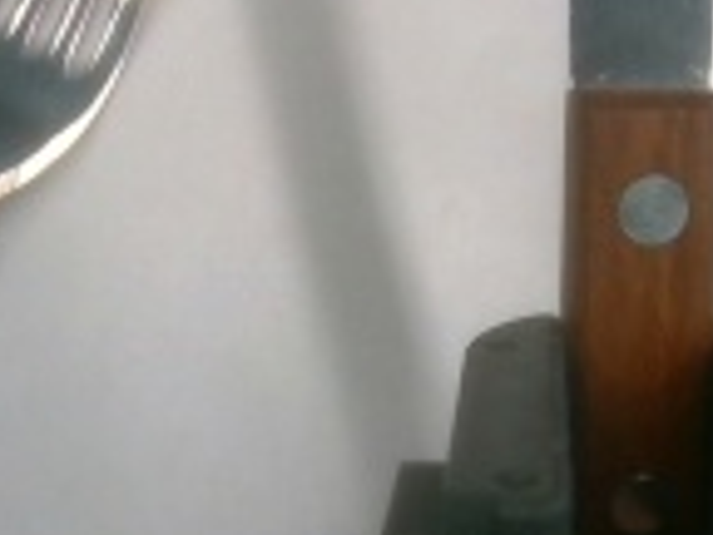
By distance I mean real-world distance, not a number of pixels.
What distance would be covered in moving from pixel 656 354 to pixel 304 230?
9.1cm

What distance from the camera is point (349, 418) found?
0.536ft

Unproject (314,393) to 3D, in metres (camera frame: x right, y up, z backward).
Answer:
(-0.006, -0.019, -0.164)

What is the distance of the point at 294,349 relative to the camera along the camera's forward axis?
165mm

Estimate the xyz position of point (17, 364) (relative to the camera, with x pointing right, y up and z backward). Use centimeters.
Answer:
(-4.8, -1.4, -16.3)

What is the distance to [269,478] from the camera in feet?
0.530

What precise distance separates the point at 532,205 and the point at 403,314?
0.088 feet

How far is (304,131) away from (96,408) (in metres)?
0.051

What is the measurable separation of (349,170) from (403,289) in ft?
0.066

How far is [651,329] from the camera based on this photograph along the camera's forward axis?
0.274ft

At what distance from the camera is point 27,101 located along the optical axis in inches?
6.53

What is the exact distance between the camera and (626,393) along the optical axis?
8.4 cm

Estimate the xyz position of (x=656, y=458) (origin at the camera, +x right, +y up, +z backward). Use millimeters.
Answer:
(24, -16, -84)

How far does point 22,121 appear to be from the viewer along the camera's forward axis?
166 millimetres

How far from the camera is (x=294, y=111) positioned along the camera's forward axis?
0.171 meters

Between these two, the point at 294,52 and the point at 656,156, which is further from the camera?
the point at 294,52

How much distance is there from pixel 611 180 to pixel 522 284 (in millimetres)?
82

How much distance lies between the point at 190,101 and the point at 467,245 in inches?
1.85

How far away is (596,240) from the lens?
8.6 cm

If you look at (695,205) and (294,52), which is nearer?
(695,205)
